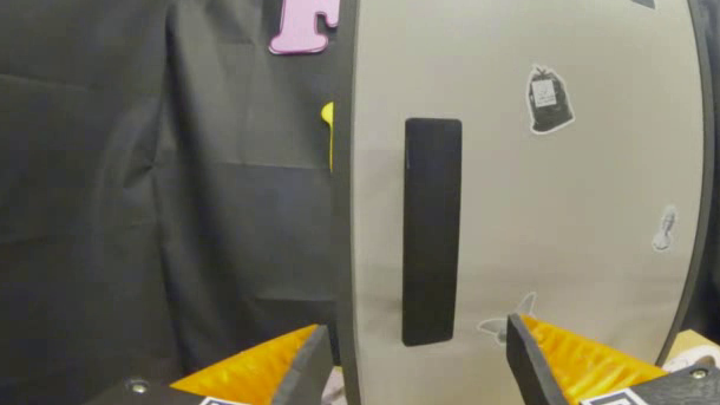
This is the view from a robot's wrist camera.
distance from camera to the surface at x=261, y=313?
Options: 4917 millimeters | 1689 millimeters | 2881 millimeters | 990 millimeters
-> 990 millimeters
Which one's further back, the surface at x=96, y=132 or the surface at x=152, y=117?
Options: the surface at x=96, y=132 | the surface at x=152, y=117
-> the surface at x=152, y=117
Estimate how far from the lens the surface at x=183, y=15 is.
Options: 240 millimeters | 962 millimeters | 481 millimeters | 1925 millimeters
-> 962 millimeters
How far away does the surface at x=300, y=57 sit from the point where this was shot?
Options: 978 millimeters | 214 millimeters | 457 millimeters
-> 978 millimeters
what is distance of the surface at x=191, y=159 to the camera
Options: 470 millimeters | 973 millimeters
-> 973 millimeters
